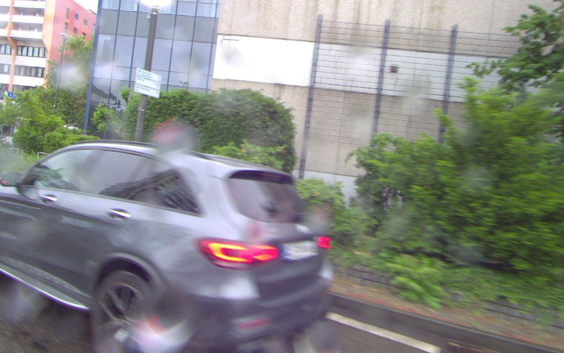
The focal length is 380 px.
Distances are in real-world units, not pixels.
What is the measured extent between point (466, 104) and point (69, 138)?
62.7 ft

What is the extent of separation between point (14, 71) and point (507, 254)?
88.9 metres

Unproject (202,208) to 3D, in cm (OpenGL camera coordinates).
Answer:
(-55, -21, -256)

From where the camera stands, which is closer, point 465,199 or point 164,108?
point 465,199

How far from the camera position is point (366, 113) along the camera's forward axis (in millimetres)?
13941

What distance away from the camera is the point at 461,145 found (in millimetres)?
6215

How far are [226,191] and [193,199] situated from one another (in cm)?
25

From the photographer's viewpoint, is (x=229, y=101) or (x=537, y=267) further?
(x=229, y=101)

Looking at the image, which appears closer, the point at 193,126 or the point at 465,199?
the point at 465,199

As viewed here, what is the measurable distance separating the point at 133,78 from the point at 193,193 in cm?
842

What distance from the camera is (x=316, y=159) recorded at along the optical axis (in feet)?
46.4

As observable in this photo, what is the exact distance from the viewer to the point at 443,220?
20.0 ft

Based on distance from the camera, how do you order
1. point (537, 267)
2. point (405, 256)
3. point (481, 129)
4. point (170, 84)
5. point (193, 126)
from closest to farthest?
point (537, 267) → point (481, 129) → point (405, 256) → point (170, 84) → point (193, 126)

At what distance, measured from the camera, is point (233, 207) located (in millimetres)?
2581

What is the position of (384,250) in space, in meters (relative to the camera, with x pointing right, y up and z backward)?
(1.67, -1.17, -6.25)

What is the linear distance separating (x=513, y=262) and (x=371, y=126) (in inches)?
353

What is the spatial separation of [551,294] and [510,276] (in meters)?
0.50

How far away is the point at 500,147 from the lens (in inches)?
226

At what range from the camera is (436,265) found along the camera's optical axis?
5772 mm

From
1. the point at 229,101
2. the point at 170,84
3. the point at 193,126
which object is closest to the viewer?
the point at 170,84

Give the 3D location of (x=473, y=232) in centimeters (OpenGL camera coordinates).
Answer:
(273, -76, -547)

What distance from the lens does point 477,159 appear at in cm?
591

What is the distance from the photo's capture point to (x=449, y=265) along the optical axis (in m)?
5.89
